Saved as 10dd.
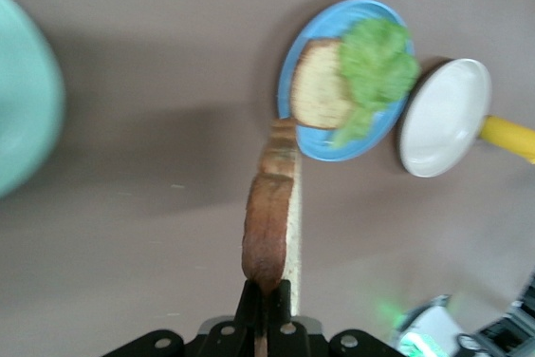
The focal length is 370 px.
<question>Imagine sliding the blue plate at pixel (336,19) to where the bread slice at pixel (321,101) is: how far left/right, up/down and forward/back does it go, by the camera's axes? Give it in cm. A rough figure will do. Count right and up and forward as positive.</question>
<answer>[-2, -9, 2]</answer>
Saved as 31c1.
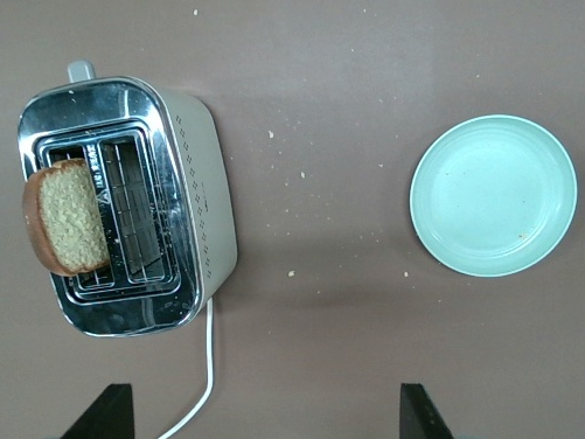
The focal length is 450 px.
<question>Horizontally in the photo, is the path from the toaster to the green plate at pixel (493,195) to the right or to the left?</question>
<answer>right</answer>
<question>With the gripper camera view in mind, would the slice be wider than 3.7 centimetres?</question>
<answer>yes</answer>
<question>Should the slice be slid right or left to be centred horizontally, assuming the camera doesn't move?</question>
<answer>right</answer>
